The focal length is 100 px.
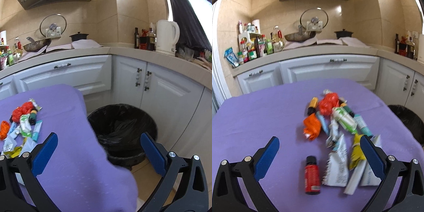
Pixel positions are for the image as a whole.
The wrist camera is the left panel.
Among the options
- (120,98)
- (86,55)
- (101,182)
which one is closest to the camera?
(101,182)

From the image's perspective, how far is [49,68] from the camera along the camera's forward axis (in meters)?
0.57

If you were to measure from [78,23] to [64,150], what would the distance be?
53.47 inches

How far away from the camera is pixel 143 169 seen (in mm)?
669

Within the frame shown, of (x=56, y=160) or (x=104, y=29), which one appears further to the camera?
(x=104, y=29)

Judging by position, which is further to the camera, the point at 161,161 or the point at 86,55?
the point at 86,55

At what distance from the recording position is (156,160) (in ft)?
0.24

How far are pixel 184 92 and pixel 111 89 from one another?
0.69 m

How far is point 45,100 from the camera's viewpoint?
0.34 m

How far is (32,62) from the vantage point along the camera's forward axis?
0.51 m

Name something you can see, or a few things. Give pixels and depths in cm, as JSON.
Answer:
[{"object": "white kettle", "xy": [166, 35], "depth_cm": 44.7}, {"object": "black-lined bin", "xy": [123, 128], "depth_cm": 45.6}, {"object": "beige counter", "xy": [115, 50], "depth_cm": 67.8}]

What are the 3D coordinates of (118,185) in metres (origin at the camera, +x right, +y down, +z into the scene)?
(0.023, 0.134, 0.131)

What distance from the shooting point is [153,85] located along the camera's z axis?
50.3 cm

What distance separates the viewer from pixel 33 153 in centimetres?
6.3

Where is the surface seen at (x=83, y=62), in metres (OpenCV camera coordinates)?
(-0.158, -0.316, 0.669)

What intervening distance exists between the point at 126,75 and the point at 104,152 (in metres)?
0.61

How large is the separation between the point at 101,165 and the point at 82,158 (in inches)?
1.51

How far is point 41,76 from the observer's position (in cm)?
57.7
